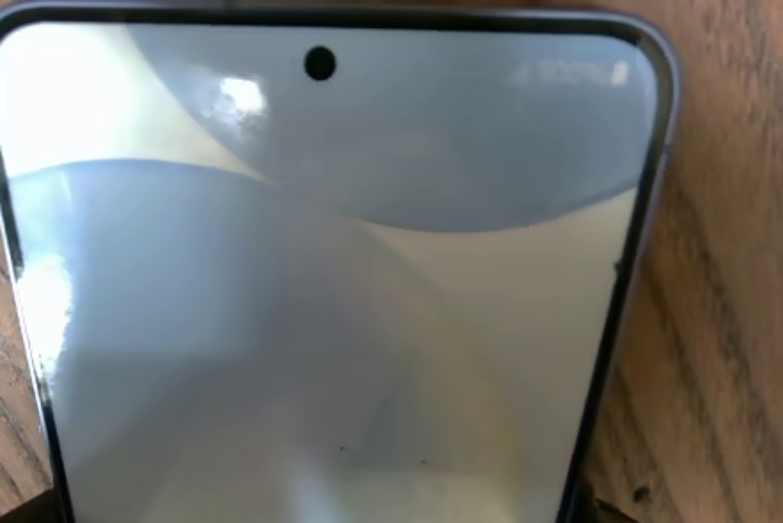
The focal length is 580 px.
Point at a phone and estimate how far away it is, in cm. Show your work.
Location: (325, 337)
Edge pixels: (22, 319), (619, 319)
Span in pixels = 619 - 22 = 597 px
True span: about 7.8 cm
Distance from the camera = focal length * true span / span in pixels = 580 * 7.8 / 597 = 7.6 cm
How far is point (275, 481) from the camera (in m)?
0.08
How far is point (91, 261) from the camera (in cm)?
7.1
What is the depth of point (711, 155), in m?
0.07
